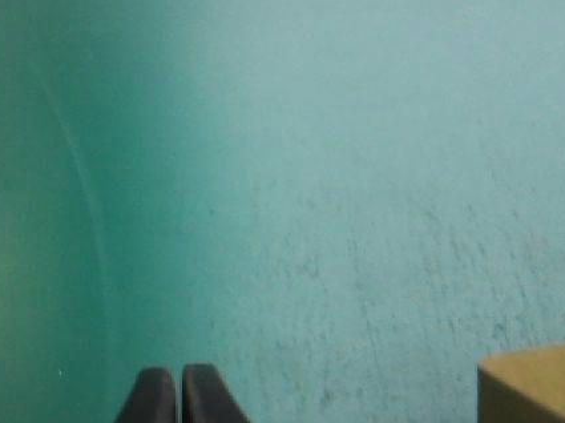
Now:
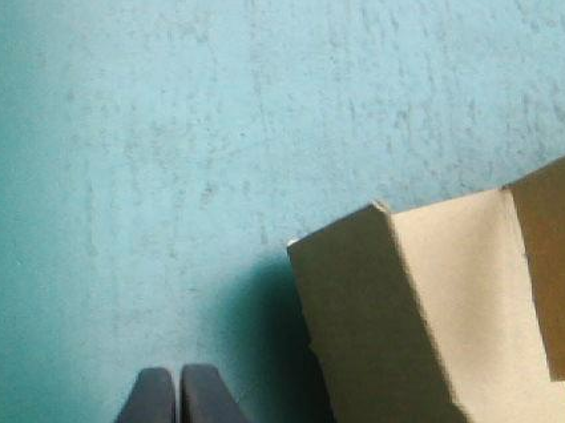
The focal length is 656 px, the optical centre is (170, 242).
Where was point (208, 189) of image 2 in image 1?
[326, 395]
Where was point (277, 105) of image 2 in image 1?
[381, 323]
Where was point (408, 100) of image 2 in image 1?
[504, 314]
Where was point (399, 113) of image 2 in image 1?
[496, 326]
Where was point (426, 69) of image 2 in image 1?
[517, 287]
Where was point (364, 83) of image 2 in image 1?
[460, 301]
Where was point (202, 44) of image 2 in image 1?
[315, 278]
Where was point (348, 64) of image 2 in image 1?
[443, 286]
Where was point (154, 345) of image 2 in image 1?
out of view
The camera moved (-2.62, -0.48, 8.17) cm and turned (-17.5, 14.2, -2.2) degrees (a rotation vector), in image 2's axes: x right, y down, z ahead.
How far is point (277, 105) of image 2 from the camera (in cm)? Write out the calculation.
In image 1: (381, 323)
Lens distortion: small
With the camera's turn undone = (381, 323) rotated by (17.5, -14.2, 2.2) degrees = (212, 126)
Disparity in x = 212 − 277 = -65 px
Pixels from centre = 212 − 170 = 42 px
Depth = (focal length × move right − pixels from centre × move ahead) / disparity = (656 × (-2.62) − 42 × 8.17) / (-65) = (-1718.72 − 343.14) / (-65) = -2061.86 / (-65) = 31.7 cm
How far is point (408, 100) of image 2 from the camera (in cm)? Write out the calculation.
In image 1: (504, 314)
Lens distortion: small
With the camera's turn undone = (504, 314) rotated by (17.5, -14.2, 2.2) degrees = (321, 122)
Disparity in x = 321 − 408 = -87 px
Pixels from centre = 321 − 170 = 151 px
Depth = (focal length × move right − pixels from centre × move ahead) / disparity = (656 × (-2.62) − 151 × 8.17) / (-87) = (-1718.72 − 1233.67) / (-87) = -2952.39 / (-87) = 33.9 cm
